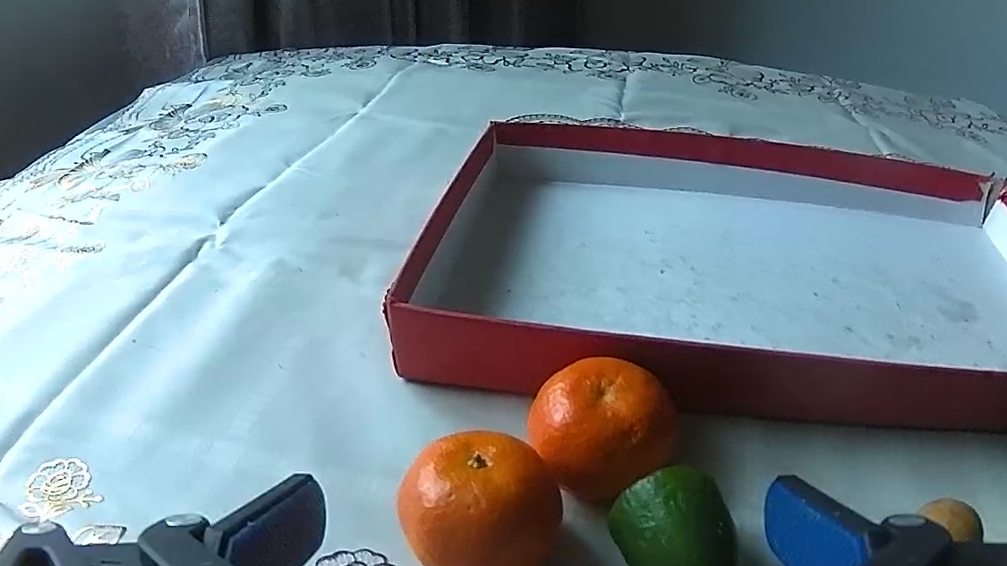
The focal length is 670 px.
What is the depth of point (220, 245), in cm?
31.9
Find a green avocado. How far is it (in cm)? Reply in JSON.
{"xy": [671, 527], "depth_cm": 16.1}
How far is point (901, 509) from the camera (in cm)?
19.2
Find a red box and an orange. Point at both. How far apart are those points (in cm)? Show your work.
Red box: at (786, 281), depth ≈ 29.9 cm
Orange: at (477, 503), depth ≈ 15.8 cm
Offset across the image ≈ 14.3 cm
Depth offset = 29.9 - 15.8 = 14.1 cm
Straight-line distance = sqrt(offset across the image^2 + depth offset^2) = sqrt(14.3^2 + 14.1^2) = 20.1 cm
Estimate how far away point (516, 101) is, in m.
0.51
